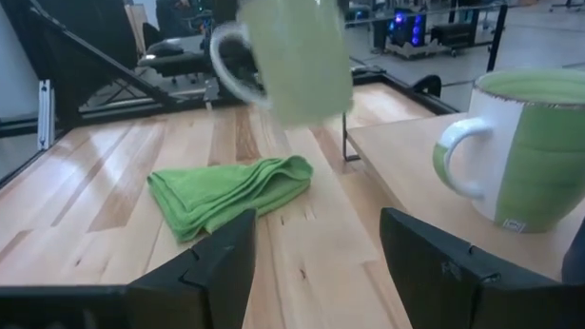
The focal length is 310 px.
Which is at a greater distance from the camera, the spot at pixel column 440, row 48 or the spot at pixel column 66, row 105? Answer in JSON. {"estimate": "spot at pixel column 440, row 48"}
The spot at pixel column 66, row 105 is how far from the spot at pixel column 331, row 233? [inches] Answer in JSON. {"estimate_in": 25.8}
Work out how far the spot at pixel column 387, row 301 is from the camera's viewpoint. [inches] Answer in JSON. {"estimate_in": 9.5}
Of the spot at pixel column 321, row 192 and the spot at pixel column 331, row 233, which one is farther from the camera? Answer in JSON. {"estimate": "spot at pixel column 321, row 192"}
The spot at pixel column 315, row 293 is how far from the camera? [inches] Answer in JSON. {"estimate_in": 10.0}
